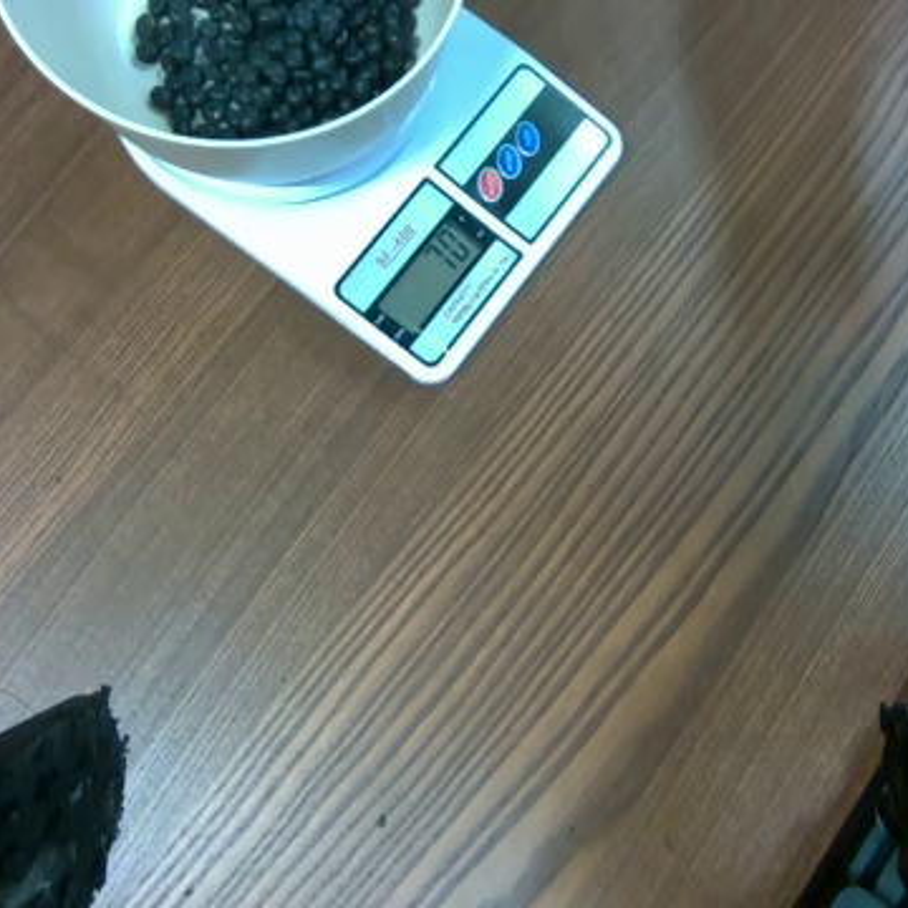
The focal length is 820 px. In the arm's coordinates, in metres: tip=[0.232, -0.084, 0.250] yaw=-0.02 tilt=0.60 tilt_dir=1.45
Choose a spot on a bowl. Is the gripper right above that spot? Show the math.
Bowl: at (253, 152)
Spot straight below the gripper: (476, 620)
Error right in the image ~ -0.080 m
Error up in the image ~ 0.161 m
Image right, in the arm's axes = (cos(yaw), sin(yaw)) = (cos(-0.02), sin(-0.02)) = (1.000, -0.020)
Image up, in the arm's axes = (-sin(yaw), cos(yaw)) = (0.020, 1.000)
Move = error right * image right + error up * image up = -0.080 * (1.000, -0.020) + 0.161 * (0.020, 1.000) = (-0.077, 0.163) m
New position = tip + move = (0.232, -0.084) + (-0.077, 0.163) = (0.155, 0.079) m
Distance to move = sqrt((-0.077)**2 + 0.163**2) = 0.180 m
Lined up (within 0.02 m)? 0.180 >= 0.02, so no
